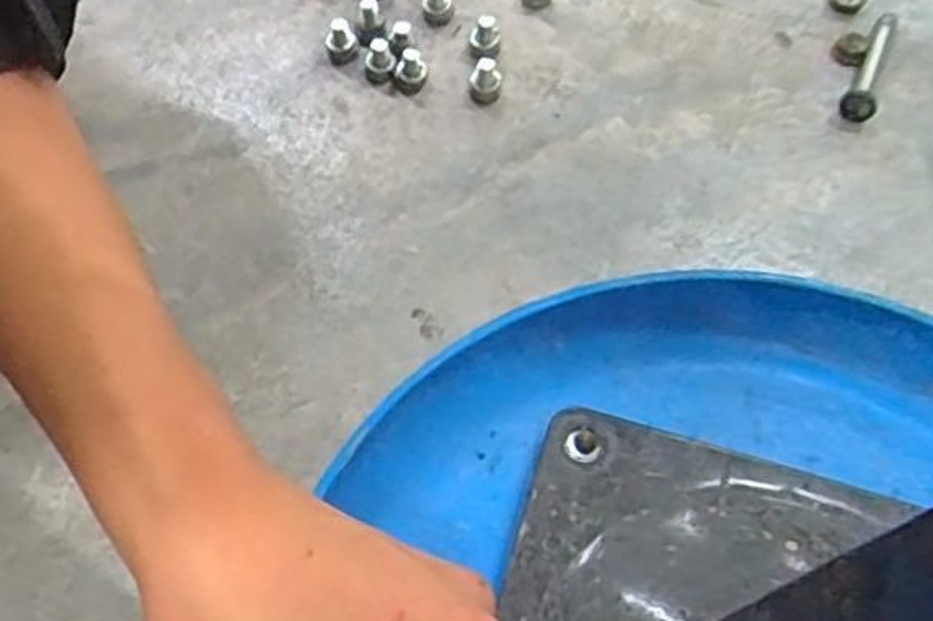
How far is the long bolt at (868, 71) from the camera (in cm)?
38.5
